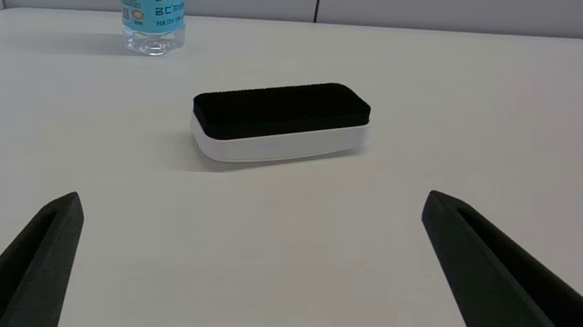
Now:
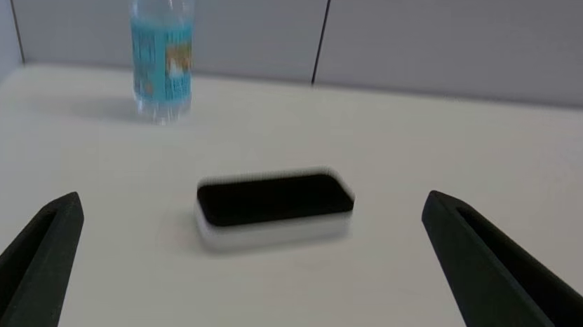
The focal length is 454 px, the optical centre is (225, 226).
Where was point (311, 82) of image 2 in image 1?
[313, 20]
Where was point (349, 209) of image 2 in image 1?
[364, 119]
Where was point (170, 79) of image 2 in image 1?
[161, 4]
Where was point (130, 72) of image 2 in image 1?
[119, 9]
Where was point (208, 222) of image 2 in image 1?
[207, 133]
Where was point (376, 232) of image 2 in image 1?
[394, 149]
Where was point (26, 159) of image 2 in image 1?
[5, 90]
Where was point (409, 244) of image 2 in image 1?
[432, 159]
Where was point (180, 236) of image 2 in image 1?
[177, 155]
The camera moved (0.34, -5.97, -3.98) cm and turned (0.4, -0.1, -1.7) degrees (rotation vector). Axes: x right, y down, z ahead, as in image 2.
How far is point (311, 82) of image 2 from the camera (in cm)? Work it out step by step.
Match in image 1: (313, 20)
Lens distortion: small
Corrected for the turn = (313, 20) rotated by (-0.4, 0.1, 1.7) degrees = (320, 26)
Disparity in y = 26 - 82 = -56 px
Pixels from centre = 26 - 226 = -200 px
Depth = (focal length × move down - pixels from centre × move ahead) / disparity = (454 × (-5.97) - (-200) × (-3.98)) / (-56) = (-2710.38 - 796) / (-56) = -3506.38 / (-56) = 62.6 cm
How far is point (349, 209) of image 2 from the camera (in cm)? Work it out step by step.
Match in image 1: (364, 119)
Lens distortion: small
Corrected for the turn = (364, 119) rotated by (-0.4, 0.1, 1.7) degrees = (368, 126)
Disparity in y = 126 - 209 = -83 px
Pixels from centre = 126 - 226 = -100 px
Depth = (focal length × move down - pixels from centre × move ahead) / disparity = (454 × (-5.97) - (-100) × (-3.98)) / (-83) = (-2710.38 - 398) / (-83) = -3108.38 / (-83) = 37.5 cm
